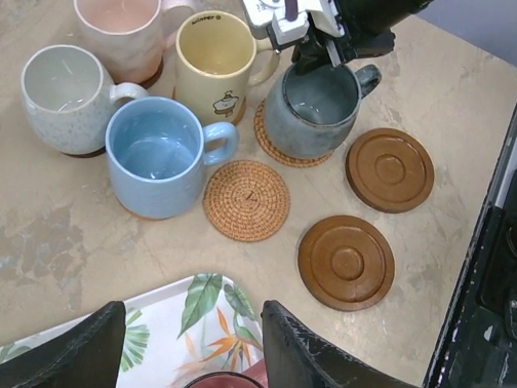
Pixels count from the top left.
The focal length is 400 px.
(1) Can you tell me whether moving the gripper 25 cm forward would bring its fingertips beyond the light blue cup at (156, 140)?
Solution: No.
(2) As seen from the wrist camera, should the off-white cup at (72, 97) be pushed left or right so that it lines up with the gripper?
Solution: right
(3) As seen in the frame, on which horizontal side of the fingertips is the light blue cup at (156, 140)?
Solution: left
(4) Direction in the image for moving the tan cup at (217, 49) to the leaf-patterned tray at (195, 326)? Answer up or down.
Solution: down
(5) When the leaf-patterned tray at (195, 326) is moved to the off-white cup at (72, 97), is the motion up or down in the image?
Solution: up
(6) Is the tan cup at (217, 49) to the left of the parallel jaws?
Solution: No.
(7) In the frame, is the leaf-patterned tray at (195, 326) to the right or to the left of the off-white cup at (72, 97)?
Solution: right
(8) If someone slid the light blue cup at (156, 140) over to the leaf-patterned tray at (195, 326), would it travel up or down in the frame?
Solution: down
